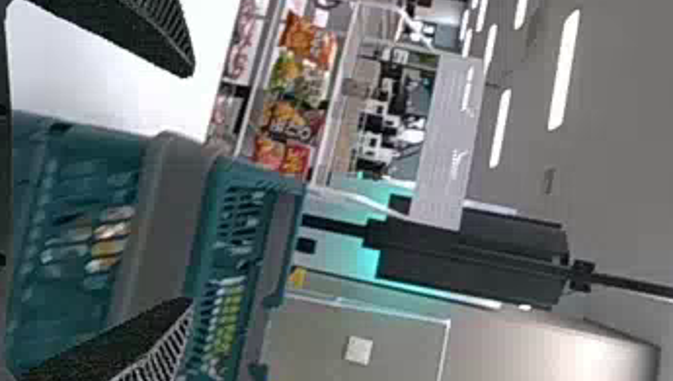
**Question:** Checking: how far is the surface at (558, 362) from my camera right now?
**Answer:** 2.129 m

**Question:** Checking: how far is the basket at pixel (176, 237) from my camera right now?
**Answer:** 0.309 m

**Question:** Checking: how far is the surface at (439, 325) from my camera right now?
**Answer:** 2.221 m

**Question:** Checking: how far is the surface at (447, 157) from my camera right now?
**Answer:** 1.600 m

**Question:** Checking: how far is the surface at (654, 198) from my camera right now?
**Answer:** 2.368 m

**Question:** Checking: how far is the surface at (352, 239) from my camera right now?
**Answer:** 2.362 m

